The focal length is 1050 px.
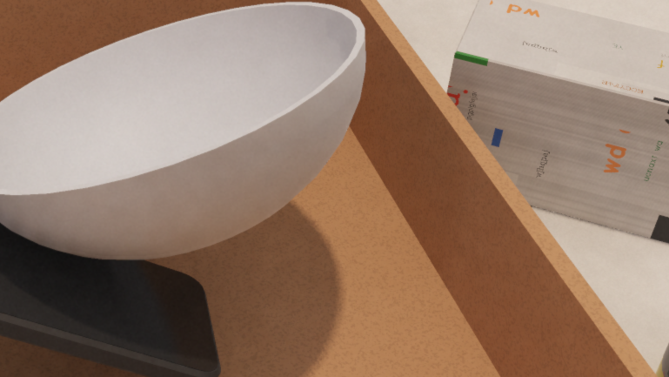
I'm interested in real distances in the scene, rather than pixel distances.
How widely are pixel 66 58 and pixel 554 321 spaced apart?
0.276 m

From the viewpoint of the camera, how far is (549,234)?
393 millimetres

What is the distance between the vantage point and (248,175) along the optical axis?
0.340 metres

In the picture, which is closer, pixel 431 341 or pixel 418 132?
pixel 431 341

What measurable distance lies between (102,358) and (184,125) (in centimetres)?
14.1

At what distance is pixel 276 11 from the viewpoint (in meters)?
0.451

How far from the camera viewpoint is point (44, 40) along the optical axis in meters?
0.509

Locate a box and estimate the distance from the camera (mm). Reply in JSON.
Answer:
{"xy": [588, 112], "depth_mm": 484}

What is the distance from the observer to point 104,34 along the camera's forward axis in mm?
519

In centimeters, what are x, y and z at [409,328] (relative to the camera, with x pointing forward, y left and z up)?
(44.8, -3.2, -5.9)

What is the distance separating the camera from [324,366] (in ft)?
1.400

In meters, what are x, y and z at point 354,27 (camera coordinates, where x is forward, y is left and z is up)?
(0.397, -0.008, 0.061)

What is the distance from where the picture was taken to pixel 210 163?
1.081 feet

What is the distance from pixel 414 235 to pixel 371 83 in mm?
80

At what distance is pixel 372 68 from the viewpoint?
51.4 centimetres

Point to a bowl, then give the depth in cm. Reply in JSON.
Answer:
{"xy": [165, 121], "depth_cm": 46.6}

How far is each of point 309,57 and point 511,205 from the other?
0.107 meters
